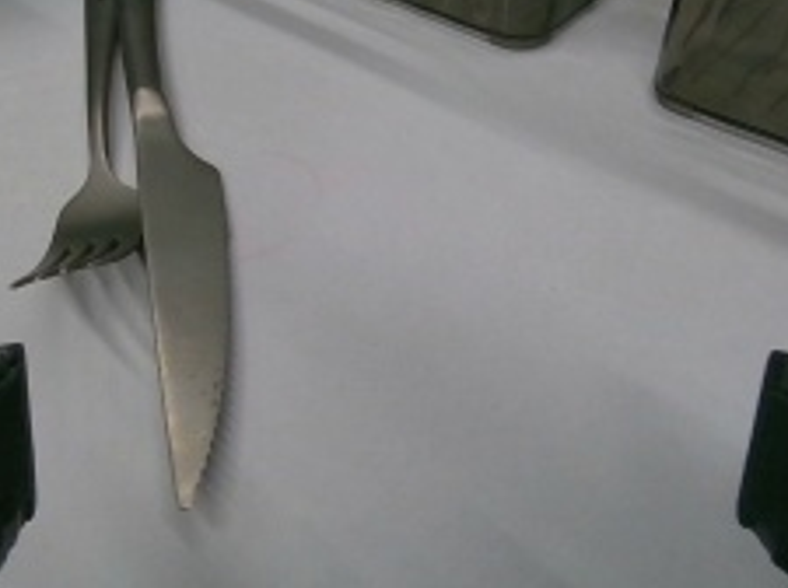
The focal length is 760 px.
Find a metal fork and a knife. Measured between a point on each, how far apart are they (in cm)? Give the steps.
Metal fork: pixel (99, 222), depth ≈ 18.8 cm
Knife: pixel (180, 194), depth ≈ 19.0 cm
Offset in the image plane ≈ 2.1 cm
Depth offset = 19.0 − 18.8 = 0.2 cm
Total distance = √(offset in the image plane² + depth offset²) = √(2.1² + 0.2²) = 2.1 cm
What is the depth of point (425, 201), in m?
0.182
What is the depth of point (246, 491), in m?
0.139
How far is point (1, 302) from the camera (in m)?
0.178
